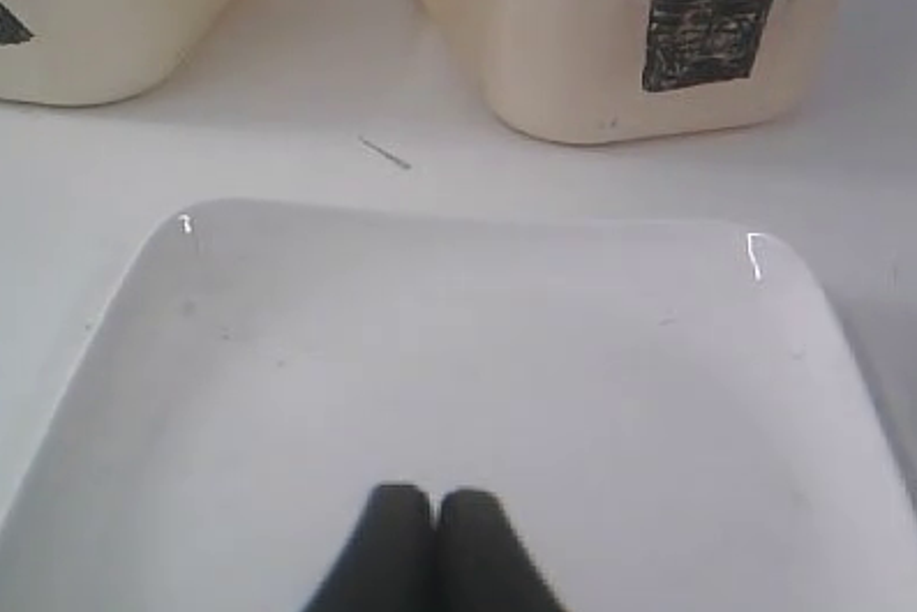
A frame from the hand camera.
what's the side-to-side gap from the fingers to the squarish white plate at x=460, y=352
Use a full sentence.
=> The arm's lateral step to align the jaws with the squarish white plate at x=460, y=352 is 1.3 cm right.
How far ahead along the tool axis is the squarish white plate at x=460, y=352 from the TCP? Use a full sentence.
=> Ignoring sideways offset, the squarish white plate at x=460, y=352 is ahead of the fingertips along the tool axis by 26.2 cm.
